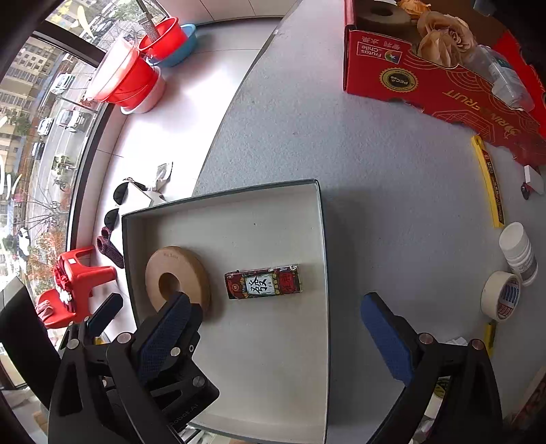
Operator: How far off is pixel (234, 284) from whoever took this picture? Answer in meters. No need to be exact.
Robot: 0.18 meters
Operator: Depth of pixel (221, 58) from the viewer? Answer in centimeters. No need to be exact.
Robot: 78 centimeters
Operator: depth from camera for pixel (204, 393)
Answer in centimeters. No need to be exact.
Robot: 8 centimeters
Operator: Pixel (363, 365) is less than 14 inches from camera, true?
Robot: yes
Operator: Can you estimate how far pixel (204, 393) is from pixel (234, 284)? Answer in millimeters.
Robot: 103 millimeters
